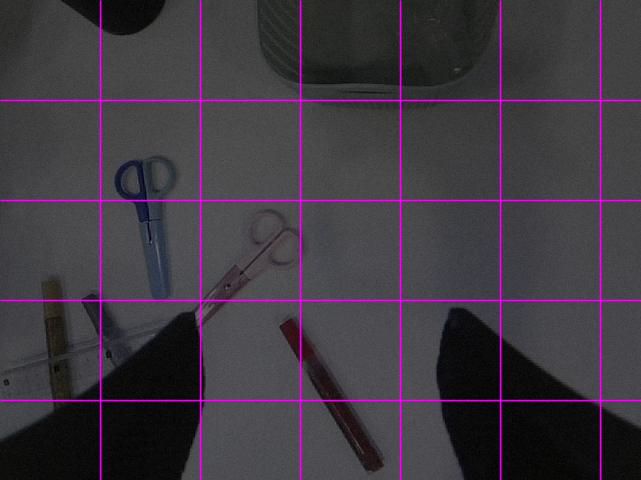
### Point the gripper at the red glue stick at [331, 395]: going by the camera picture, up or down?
down

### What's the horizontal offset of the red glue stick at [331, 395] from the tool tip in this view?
right 1.3 centimeters

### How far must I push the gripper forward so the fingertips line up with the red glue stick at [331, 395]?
19.0 centimeters

